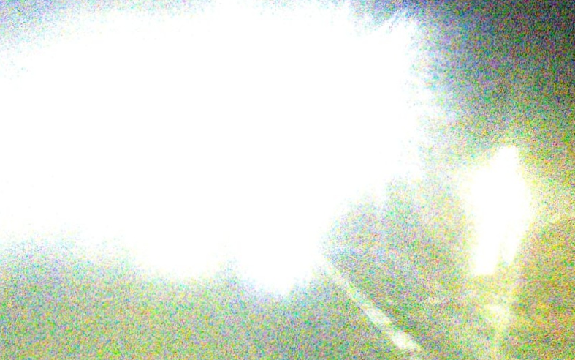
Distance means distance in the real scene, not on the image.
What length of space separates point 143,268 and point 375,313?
3.61m

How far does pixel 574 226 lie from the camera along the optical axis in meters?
18.6

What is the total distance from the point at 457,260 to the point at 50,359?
5.45m

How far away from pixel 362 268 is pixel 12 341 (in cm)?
689

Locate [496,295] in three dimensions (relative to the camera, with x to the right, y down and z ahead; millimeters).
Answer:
(1419, 777, 17163)

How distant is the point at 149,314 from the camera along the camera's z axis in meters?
16.7

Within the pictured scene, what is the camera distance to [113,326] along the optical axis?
16.1 m

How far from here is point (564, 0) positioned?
2509 centimetres

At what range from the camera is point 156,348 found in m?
14.1

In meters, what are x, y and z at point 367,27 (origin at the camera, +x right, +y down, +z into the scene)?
(0.59, -1.13, 18.65)

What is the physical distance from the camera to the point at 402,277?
19.0 metres

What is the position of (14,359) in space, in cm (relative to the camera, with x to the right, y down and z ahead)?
(-151, 99, 1385)

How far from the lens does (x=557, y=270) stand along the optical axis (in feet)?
59.6

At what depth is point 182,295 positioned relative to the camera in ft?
58.2

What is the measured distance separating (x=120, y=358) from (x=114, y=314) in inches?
114

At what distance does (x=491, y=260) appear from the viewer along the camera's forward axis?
18.7m
